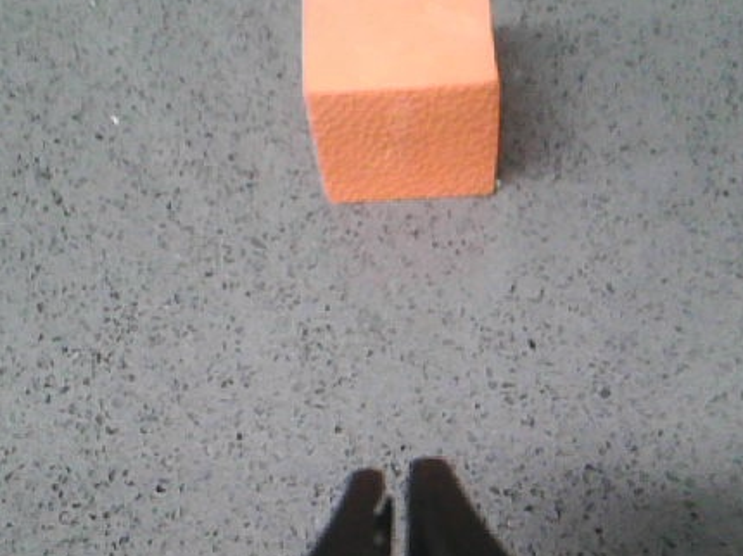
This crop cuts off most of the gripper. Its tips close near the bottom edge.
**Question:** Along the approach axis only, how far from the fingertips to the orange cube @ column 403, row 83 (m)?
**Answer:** about 0.157 metres

